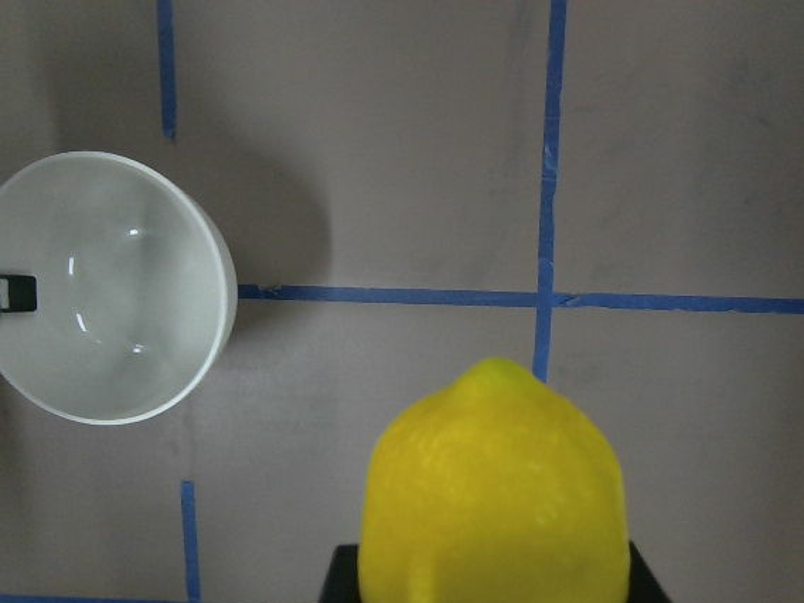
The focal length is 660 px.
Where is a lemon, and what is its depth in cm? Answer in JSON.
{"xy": [494, 552], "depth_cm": 11.6}
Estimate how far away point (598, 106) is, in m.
0.40
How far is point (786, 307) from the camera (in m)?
0.42
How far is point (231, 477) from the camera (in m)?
0.47
